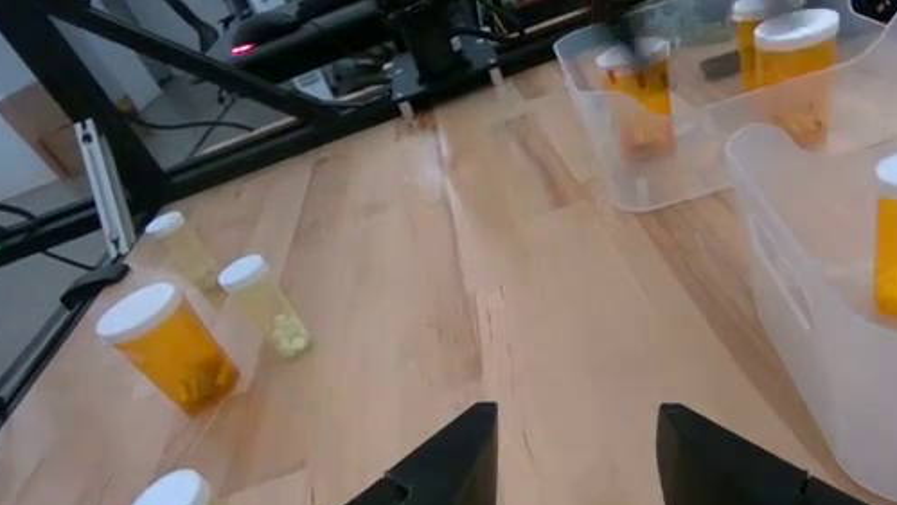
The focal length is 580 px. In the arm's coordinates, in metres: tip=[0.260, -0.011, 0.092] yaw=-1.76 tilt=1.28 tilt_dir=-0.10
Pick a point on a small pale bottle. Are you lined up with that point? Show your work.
Small pale bottle: pixel (248, 283)
Going straight down, the gripper lands: below the image
Gap right in the image: about -0.187 m
Gap up in the image: about 0.191 m
Image right, in the arm's axes = (cos(yaw), sin(yaw)) = (cos(-1.76), sin(-1.76)) = (-0.188, -0.982)
Image up, in the arm's axes = (-sin(yaw), cos(yaw)) = (0.982, -0.188)
Move = gap right * image right + gap up * image up = -0.187 * (-0.188, -0.982) + 0.191 * (0.982, -0.188) = (0.223, 0.148) m
Goal = tip + move = (0.260, -0.011) + (0.223, 0.148) = (0.483, 0.137) m
Distance to move = sqrt(0.223^2 + 0.148^2) = 0.268 m
Lined up (within 0.02 m)? 0.268 >= 0.02, so no
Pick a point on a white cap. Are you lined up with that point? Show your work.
White cap: pixel (132, 318)
Going straight down, the gripper lands: below the image
Gap right in the image: about -0.244 m
Gap up in the image: about 0.169 m
Image right, in the arm's axes = (cos(yaw), sin(yaw)) = (cos(-1.76), sin(-1.76)) = (-0.188, -0.982)
Image up, in the arm's axes = (-sin(yaw), cos(yaw)) = (0.982, -0.188)
Move = gap right * image right + gap up * image up = -0.244 * (-0.188, -0.982) + 0.169 * (0.982, -0.188) = (0.212, 0.208) m
Goal = tip + move = (0.260, -0.011) + (0.212, 0.208) = (0.472, 0.197) m
Distance to move = sqrt(0.212^2 + 0.208^2) = 0.297 m
Lined up (within 0.02 m)? 0.297 >= 0.02, so no
